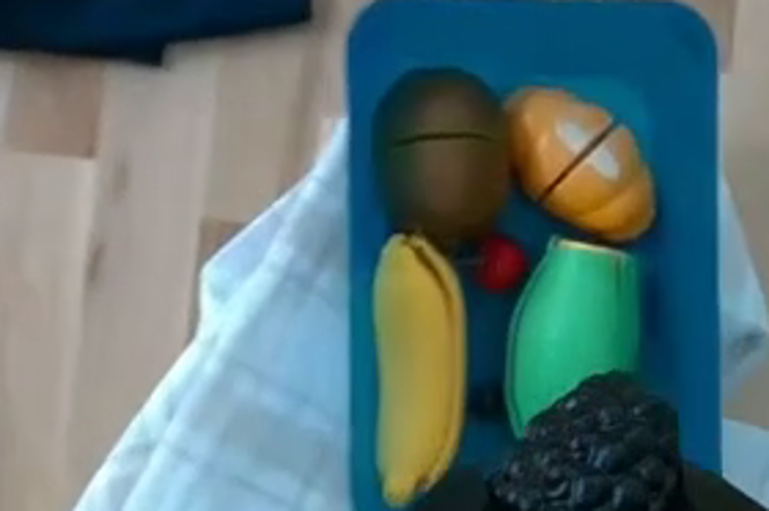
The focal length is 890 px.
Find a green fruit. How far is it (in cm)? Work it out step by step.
Pixel: (569, 328)
Endpoints: (509, 337), (641, 337)
Span in the image = 641 - 509 = 132 px
Actual span ≈ 4.9 cm
Distance = focal length × actual span / span in the image = 890 × 4.9 / 132 = 33.0 cm
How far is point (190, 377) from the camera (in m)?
0.345
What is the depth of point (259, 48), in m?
0.374
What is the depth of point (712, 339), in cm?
30.9
